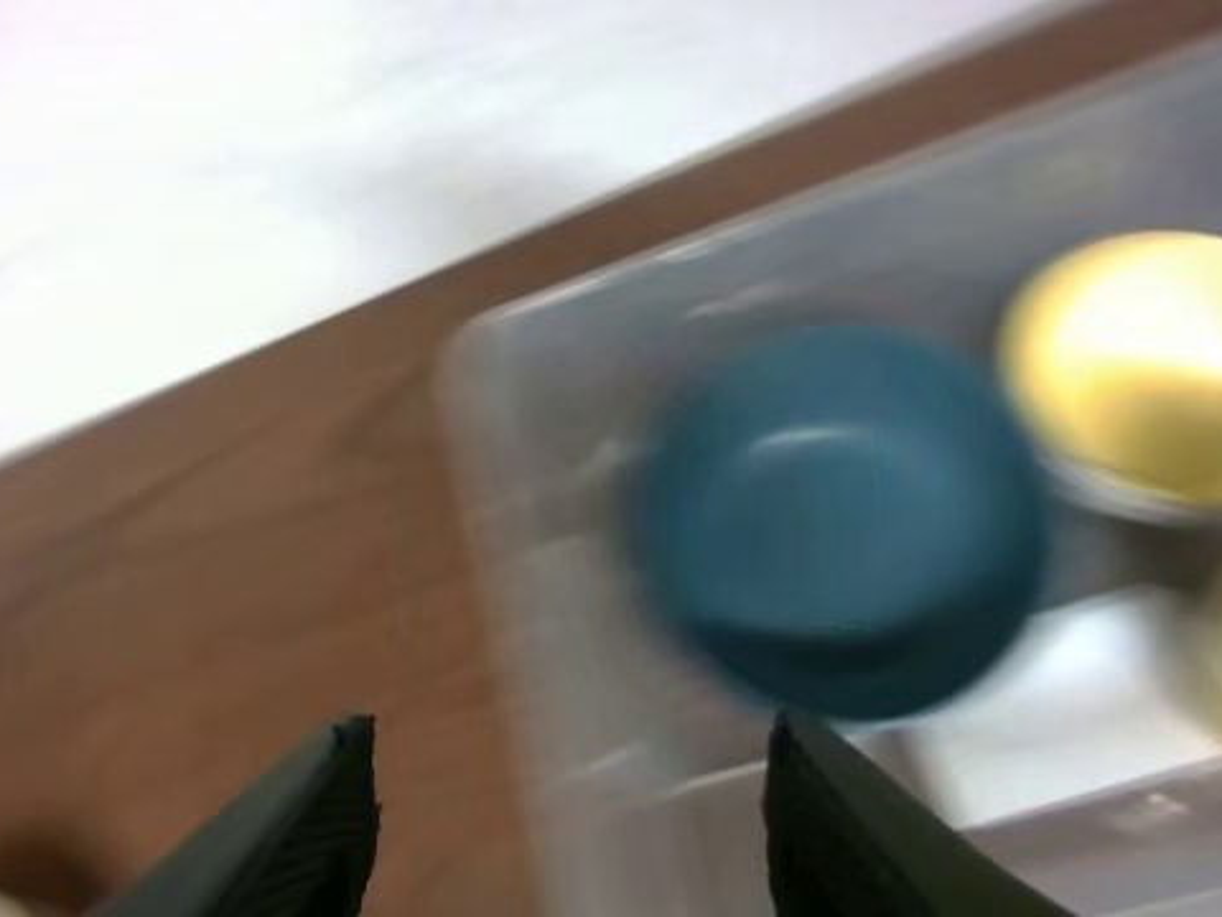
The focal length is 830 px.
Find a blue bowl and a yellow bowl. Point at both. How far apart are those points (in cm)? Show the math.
Blue bowl: at (846, 518), depth ≈ 35.7 cm
Yellow bowl: at (1182, 357), depth ≈ 35.3 cm
Gap across the image ≈ 16.1 cm
Depth gap = 35.7 − 35.3 = 0.4 cm
Total distance = √(gap across the image² + depth gap²) = √(16.1² + 0.4²) = 16.1 cm
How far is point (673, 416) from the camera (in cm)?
35.4
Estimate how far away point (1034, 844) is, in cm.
33.0
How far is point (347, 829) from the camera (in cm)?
9.1
